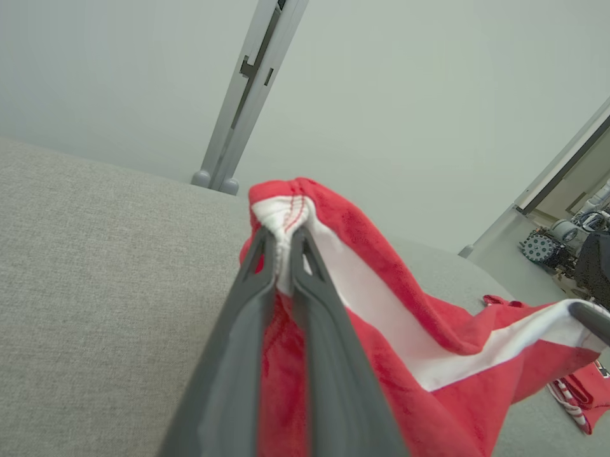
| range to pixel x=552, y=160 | 103 centimetres. |
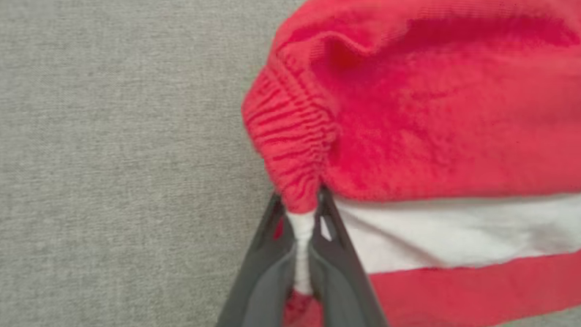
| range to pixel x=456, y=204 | 12 centimetres. |
